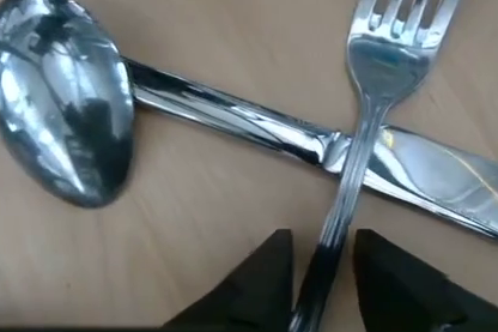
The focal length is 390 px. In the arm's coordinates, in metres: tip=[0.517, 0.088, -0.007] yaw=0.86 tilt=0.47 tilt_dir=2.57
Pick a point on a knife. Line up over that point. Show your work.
Knife: pixel (411, 176)
Where the gripper would land: (325, 247)
Offset right in the image ≈ 0.022 m
Offset up in the image ≈ 0.019 m
Image right, in the arm's axes = (cos(yaw), sin(yaw)) = (cos(0.86), sin(0.86)) = (0.652, 0.758)
Image up, in the arm's axes = (-sin(yaw), cos(yaw)) = (-0.758, 0.652)
Move = offset right × image right + offset up × image up = 0.022 × (0.652, 0.758) + 0.019 × (-0.758, 0.652) = (0.000, 0.029) m
Goal = tip + move = (0.517, 0.088) + (0.000, 0.029) = (0.517, 0.117) m
Distance to move = √(0.000² + 0.029²) = 0.029 m
Lined up to begin with (within 0.02 m)? 0.029 ≥ 0.02, so no
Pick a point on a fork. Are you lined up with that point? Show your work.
Fork: pixel (369, 109)
Where the gripper would land: (325, 247)
Offset right in the image ≈ 0.011 m
Offset up in the image ≈ 0.036 m
Image right, in the arm's axes = (cos(yaw), sin(yaw)) = (cos(0.86), sin(0.86)) = (0.652, 0.758)
Image up, in the arm's axes = (-sin(yaw), cos(yaw)) = (-0.758, 0.652)
Move = offset right × image right + offset up × image up = 0.011 × (0.652, 0.758) + 0.036 × (-0.758, 0.652) = (-0.020, 0.032) m
Goal = tip + move = (0.517, 0.088) + (-0.020, 0.032) = (0.497, 0.120) m
Distance to move = √((-0.020)² + 0.032²) = 0.038 m
Lined up (within 0.02 m)? 0.038 ≥ 0.02, so no
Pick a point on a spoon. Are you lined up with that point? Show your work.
Spoon: pixel (59, 98)
Where the gripper would land: (325, 247)
Offset right in the image ≈ -0.071 m
Offset up in the image ≈ 0.039 m
Image right, in the arm's axes = (cos(yaw), sin(yaw)) = (cos(0.86), sin(0.86)) = (0.652, 0.758)
Image up, in the arm's axes = (-sin(yaw), cos(yaw)) = (-0.758, 0.652)
Move = offset right × image right + offset up × image up = -0.071 × (0.652, 0.758) + 0.039 × (-0.758, 0.652) = (-0.076, -0.028) m
Goal = tip + move = (0.517, 0.088) + (-0.076, -0.028) = (0.441, 0.060) m
Distance to move = √((-0.076)² + (-0.028)²) = 0.081 m
Lined up (within 0.02 m)? 0.081 ≥ 0.02, so no
